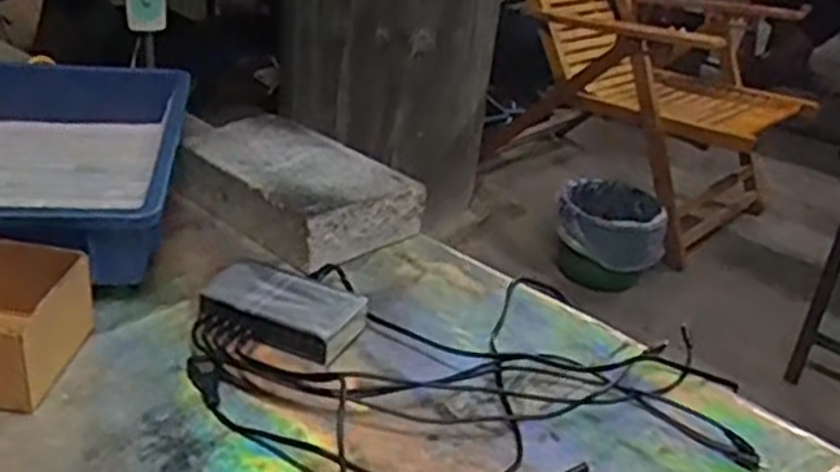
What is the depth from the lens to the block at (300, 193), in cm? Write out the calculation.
Opposite edges: (187, 119), (418, 232)
Real size across the line of sight ≈ 27.6 cm
Size in pixels = √((418 − 187)² + (232 − 119)²) = 257 px
Focal length ≈ 860 px
Depth = focal length × real size / size in pixels = 860 × 27.6 / 257 = 92.4 cm
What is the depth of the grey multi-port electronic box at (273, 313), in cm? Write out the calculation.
Opposite edges: (207, 284), (358, 335)
Real size across the line of sight ≈ 13.6 cm
Size in pixels = √((358 − 207)² + (335 − 284)²) = 159 px
Depth = focal length × real size / size in pixels = 860 × 13.6 / 159 = 73.6 cm
